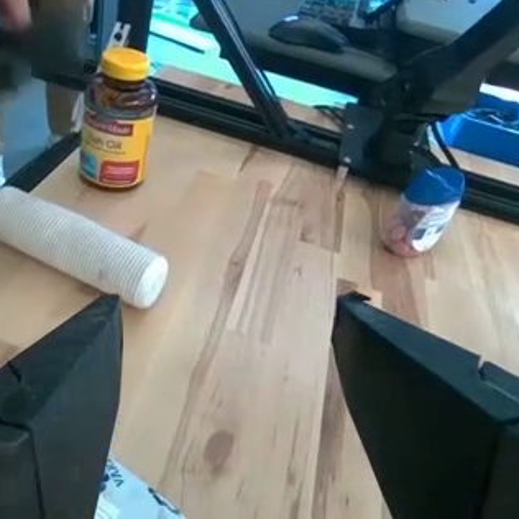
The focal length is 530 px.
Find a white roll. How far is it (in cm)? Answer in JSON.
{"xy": [53, 234], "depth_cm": 43.5}
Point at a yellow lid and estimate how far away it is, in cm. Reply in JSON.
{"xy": [127, 61], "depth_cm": 50.8}
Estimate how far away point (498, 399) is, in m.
0.063
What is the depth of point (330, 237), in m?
0.569
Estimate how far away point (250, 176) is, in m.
0.639
